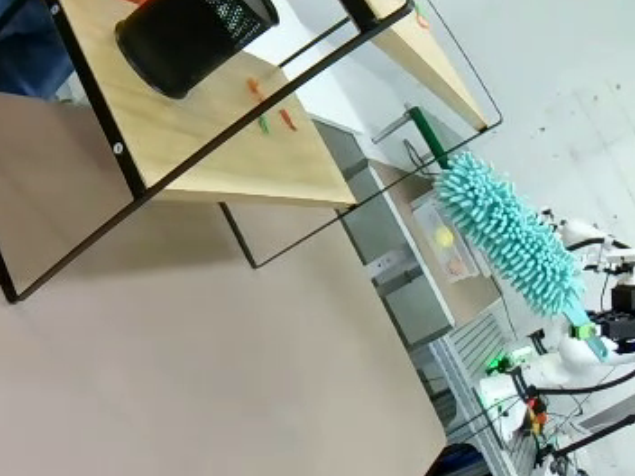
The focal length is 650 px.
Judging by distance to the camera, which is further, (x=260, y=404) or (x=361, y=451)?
(x=361, y=451)

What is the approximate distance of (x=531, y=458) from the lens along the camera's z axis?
7.228ft

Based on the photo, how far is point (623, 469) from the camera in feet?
11.69

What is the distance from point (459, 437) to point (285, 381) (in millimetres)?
1341

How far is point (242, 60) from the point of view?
69.6 centimetres

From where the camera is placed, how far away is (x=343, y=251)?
3.861 ft

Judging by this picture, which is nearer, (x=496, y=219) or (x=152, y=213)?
(x=152, y=213)

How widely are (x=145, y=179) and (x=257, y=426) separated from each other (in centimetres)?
35.2

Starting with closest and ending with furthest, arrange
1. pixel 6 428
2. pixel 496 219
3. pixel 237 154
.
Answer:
pixel 6 428, pixel 237 154, pixel 496 219

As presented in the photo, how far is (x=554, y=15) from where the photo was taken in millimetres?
3768

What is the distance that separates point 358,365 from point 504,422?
1150mm

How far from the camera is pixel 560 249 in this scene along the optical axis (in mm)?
943

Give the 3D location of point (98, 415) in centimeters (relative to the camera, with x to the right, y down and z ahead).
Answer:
(-17.5, 14.1, 49.0)

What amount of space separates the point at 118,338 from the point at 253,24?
0.973 feet

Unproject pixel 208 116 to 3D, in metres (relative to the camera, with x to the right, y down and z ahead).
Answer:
(-0.090, -0.104, 0.540)

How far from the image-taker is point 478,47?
397.1cm

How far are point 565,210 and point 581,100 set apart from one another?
2.230 feet

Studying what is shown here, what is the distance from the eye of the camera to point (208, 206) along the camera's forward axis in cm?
83.2

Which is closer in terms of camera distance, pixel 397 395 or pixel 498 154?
pixel 397 395

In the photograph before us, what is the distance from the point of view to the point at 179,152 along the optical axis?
46.9cm

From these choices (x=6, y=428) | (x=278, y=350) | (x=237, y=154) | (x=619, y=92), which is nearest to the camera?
(x=6, y=428)

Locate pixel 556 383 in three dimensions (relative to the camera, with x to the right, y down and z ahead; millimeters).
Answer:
(901, 515, 2287)

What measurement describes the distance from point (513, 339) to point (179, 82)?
2833mm
